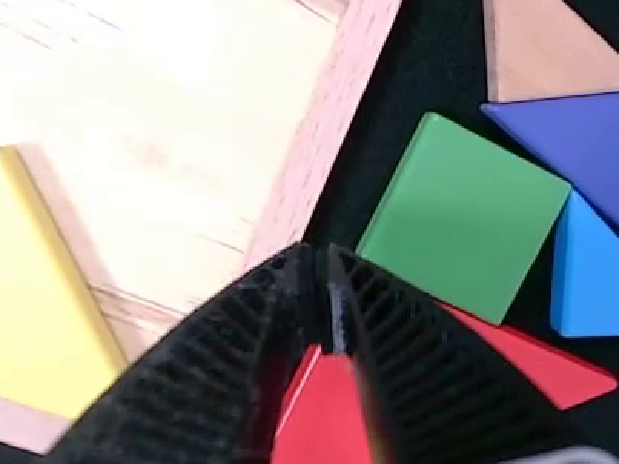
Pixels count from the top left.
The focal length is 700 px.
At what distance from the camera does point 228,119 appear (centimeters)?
15.1
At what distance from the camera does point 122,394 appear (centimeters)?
9.8
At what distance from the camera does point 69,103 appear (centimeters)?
15.0
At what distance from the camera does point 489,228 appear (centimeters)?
15.3
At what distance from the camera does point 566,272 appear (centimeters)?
15.8
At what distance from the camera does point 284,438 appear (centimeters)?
16.1
